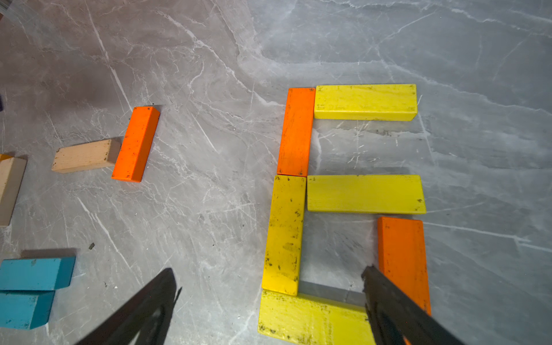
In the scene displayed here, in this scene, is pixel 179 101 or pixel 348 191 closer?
pixel 348 191

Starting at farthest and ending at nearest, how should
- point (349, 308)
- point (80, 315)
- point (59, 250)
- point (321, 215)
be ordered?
point (59, 250), point (80, 315), point (321, 215), point (349, 308)

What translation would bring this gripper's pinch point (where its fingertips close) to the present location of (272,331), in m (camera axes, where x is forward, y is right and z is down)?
(0.053, 0.001, 0.066)

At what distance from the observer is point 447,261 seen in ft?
0.488

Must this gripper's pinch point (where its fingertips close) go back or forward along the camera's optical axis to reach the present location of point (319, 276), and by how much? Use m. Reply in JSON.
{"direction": "forward", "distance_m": 0.069}

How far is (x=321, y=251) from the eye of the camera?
0.170m

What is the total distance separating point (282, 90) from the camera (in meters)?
0.225

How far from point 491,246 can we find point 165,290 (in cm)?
22.2

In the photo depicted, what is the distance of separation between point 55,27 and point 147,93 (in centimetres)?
31.9

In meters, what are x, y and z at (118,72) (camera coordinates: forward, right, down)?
(0.299, -0.235, -0.138)

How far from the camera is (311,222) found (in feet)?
0.584

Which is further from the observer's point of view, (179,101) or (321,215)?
(179,101)

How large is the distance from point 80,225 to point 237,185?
0.661 feet

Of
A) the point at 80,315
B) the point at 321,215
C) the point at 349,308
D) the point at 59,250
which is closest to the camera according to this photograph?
the point at 349,308

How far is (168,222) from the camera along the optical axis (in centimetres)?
20.9

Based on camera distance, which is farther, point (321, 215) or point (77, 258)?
point (77, 258)

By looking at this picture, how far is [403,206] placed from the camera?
0.153 m

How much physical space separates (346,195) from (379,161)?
49 mm

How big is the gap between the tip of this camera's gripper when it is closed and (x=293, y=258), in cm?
6.9

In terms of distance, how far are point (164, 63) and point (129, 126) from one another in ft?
0.340

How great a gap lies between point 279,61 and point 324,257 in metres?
0.210

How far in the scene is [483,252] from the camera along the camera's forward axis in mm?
146

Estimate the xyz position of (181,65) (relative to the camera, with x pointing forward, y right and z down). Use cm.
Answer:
(27.4, -12.5, -13.6)

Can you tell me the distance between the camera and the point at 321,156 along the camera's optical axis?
19.3cm

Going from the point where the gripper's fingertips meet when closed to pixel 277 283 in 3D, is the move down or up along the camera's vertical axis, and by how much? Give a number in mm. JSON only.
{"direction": "down", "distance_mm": 36}

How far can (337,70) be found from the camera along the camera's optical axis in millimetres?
217

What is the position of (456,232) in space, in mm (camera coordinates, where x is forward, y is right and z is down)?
(153, 147, 47)
